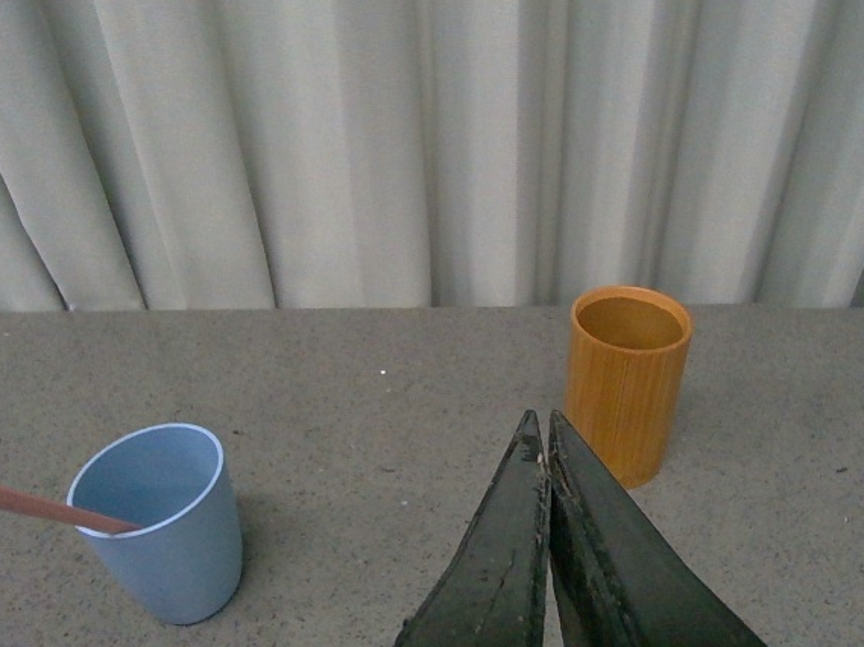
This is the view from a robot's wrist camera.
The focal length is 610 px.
### what's the forward distance to the cup near (161, 479) from the fingertips along the tool axis
About 0.184 meters

### What's the horizontal offset of the cup near (161, 479) from the tool tip in this view?
0.202 meters to the left

### how far is the cup near (161, 479) off the gripper line vertically in the hand cam
0.215 meters down

